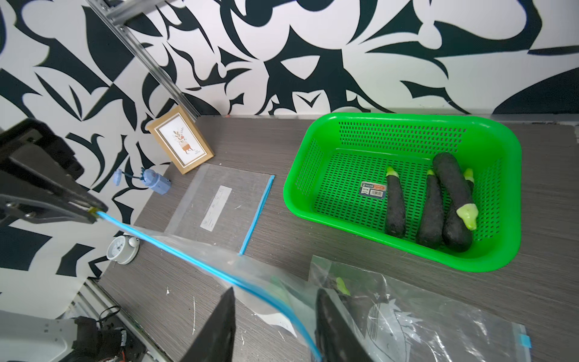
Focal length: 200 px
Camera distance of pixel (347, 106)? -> 0.597 m.
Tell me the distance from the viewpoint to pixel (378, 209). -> 0.441 m.
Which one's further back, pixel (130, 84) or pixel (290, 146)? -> Pixel (130, 84).
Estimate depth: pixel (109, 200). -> 0.749 m.
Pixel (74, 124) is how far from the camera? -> 0.643 m.
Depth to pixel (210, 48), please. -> 0.622 m.
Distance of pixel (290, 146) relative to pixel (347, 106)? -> 0.200 m.
